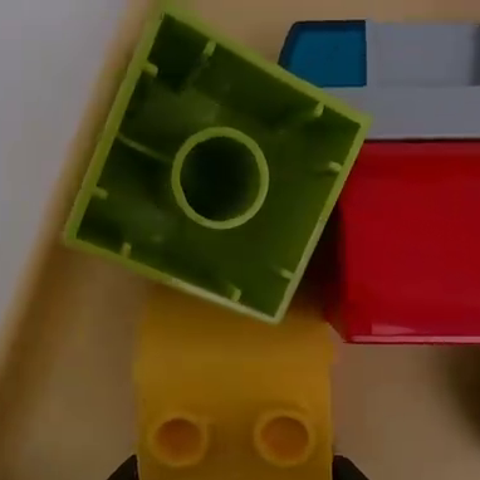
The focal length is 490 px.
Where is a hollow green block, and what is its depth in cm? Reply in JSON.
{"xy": [220, 176], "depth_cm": 7.5}
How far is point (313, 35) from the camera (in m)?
0.075
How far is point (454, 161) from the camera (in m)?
0.068
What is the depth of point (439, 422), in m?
0.099
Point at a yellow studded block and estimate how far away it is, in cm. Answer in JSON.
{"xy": [235, 440], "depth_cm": 7.5}
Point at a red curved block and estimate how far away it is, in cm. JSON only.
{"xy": [464, 245], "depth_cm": 6.3}
